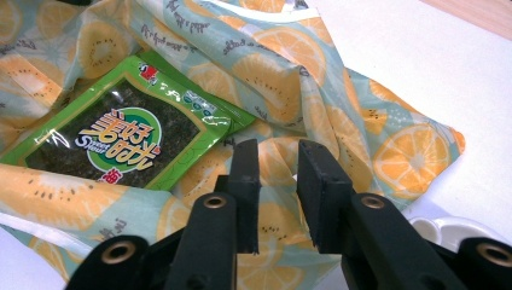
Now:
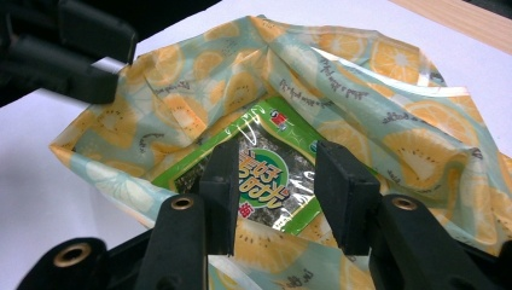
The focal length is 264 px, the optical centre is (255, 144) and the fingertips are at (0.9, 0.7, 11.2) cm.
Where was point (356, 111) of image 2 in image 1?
[203, 47]
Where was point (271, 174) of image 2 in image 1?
[141, 134]
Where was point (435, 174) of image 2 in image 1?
[288, 105]
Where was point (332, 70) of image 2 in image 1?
[178, 4]
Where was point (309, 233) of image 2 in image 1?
[189, 184]
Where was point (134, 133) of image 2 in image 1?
out of view
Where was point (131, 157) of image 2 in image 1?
out of view
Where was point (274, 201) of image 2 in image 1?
[145, 161]
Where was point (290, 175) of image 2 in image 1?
[162, 132]
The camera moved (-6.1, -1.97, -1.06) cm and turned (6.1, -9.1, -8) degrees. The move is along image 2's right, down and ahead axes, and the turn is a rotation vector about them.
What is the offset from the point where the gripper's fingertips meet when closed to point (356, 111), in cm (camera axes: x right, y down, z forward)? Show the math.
Same point in image 1: (203, 47)
Lens distortion: small
Corrected for the turn = (203, 47) rotated by (-6.1, 9.1, 8) degrees = (258, 76)
Shift in x = 258 - 356 = -98 px
Pixels from centre = 258 - 255 = 3 px
Depth = (focal length × move right - pixels from centre × move ahead) / shift = (264 × (-6.1) - 3 × (-1.06)) / (-98) = (-1610.4 - (-3.18)) / (-98) = -1607.22 / (-98) = 16.4 cm
Right of the camera = (x - centre x) × depth / focal length = (356 - 255) × 16.4 / 264 = 6.3 cm
Down from the camera = (y - centre y) × depth / focal length = (111 - 144) × 16.4 / 264 = -2.0 cm
Offset = (right, down, depth) - fingertips = (6.3, -2.0, 16.4) - (0.9, 0.7, 11.2) = (5.4, -2.7, 5.2) cm
Between the fingers? no
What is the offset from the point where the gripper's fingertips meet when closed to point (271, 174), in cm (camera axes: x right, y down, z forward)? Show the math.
Same point in image 1: (141, 134)
Lens distortion: small
Corrected for the turn = (141, 134) rotated by (-6.1, 9.1, 8) degrees = (188, 150)
Shift in x = 188 - 271 = -83 px
Pixels from centre = 188 - 255 = -67 px
Depth = (focal length × move right - pixels from centre × move ahead) / shift = (264 × (-6.1) - (-67) × (-1.06)) / (-83) = (-1610.4 - 71.02) / (-83) = -1681.42 / (-83) = 20.3 cm
Right of the camera = (x - centre x) × depth / focal length = (271 - 255) × 20.3 / 264 = 1.2 cm
Down from the camera = (y - centre y) × depth / focal length = (174 - 144) × 20.3 / 264 = 2.3 cm
Offset = (right, down, depth) - fingertips = (1.2, 2.3, 20.3) - (0.9, 0.7, 11.2) = (0.3, 1.6, 9.1) cm
Between the fingers? no
